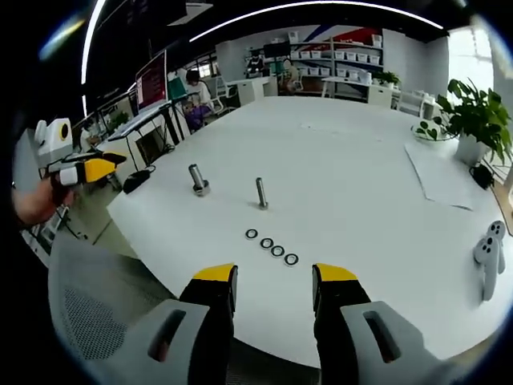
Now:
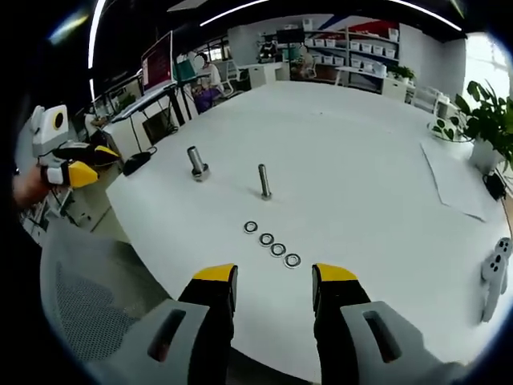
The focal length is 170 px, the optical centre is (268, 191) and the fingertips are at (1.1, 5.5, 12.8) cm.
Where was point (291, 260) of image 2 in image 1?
[290, 259]
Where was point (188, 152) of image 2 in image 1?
[190, 170]
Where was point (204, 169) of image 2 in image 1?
[205, 185]
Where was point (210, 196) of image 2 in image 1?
[210, 210]
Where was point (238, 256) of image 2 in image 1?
[239, 258]
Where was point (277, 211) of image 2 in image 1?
[275, 219]
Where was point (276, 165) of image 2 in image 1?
[271, 176]
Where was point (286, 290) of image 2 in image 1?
[287, 286]
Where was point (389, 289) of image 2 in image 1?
[384, 282]
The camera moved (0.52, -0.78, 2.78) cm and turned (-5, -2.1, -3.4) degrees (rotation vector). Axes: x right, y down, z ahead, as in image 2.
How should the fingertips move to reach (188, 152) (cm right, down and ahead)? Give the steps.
Same point in image 1: (190, 170)
Lens distortion: small
Corrected for the turn = (190, 170) rotated by (5, 2.1, 3.4) degrees = (198, 151)
Disparity in x = 198 - 188 = 10 px
Pixels from centre = 198 - 268 = -70 px
Depth = (focal length * move right - pixels from centre * move ahead) / disparity = (170 * 0.52 - (-70) * 2.78) / 10 = (88.4 - (-194.6)) / 10 = 283 / 10 = 28.3 cm
Right of the camera: about -14.8 cm
Down from the camera: about -7.2 cm
Offset = (right, down, depth) - fingertips = (-14.8, -7.2, 28.3) - (1.1, 5.5, 12.8) = (-15.9, -12.7, 15.5) cm
Between the fingers? no
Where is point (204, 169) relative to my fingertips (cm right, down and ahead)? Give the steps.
Same point in image 1: (205, 185)
Lens distortion: small
Corrected for the turn = (205, 185) rotated by (5, 2.1, 3.4) degrees = (212, 167)
Disparity in x = 212 - 204 = 8 px, too small to triangulate
Estimated depth: about 30.9 cm
Right of the camera: about -12.4 cm
Down from the camera: about -4.2 cm
Offset = (right, down, depth) - fingertips = (-12.4, -4.2, 30.9) - (1.1, 5.5, 12.8) = (-13.5, -9.7, 18.1) cm
Between the fingers? no
